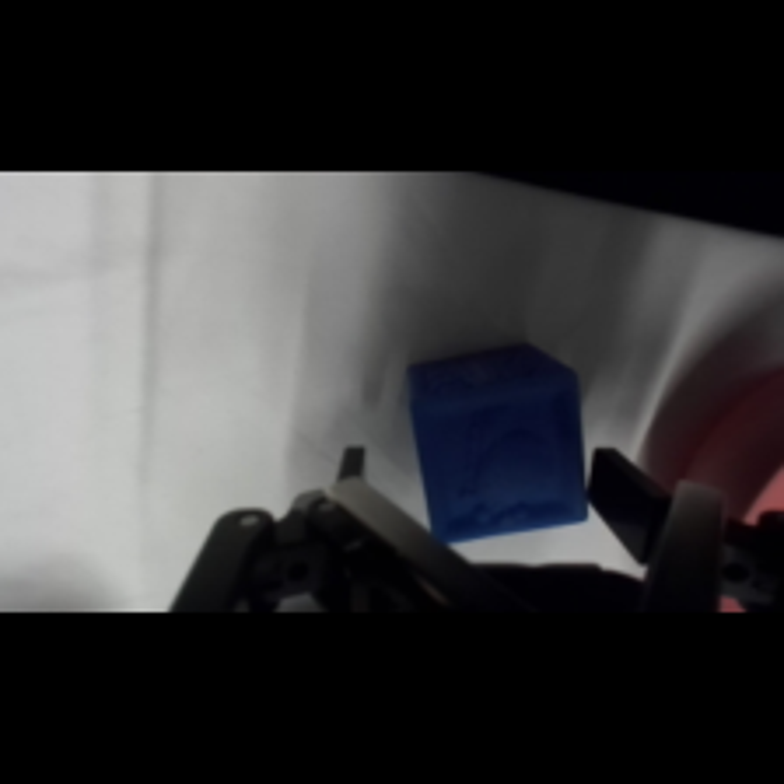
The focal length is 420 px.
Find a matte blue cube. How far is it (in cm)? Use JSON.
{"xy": [498, 435], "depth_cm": 14.4}
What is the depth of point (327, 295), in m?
0.178
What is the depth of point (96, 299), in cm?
17.9
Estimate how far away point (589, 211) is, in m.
0.169
